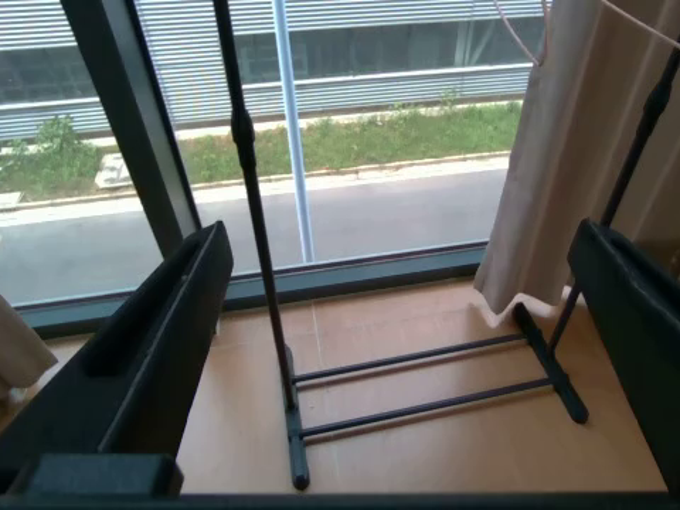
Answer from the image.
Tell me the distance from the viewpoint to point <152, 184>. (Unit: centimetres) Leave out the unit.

114

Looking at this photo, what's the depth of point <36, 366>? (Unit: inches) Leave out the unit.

54

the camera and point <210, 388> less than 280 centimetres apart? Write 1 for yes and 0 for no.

1

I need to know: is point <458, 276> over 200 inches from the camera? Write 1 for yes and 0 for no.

0

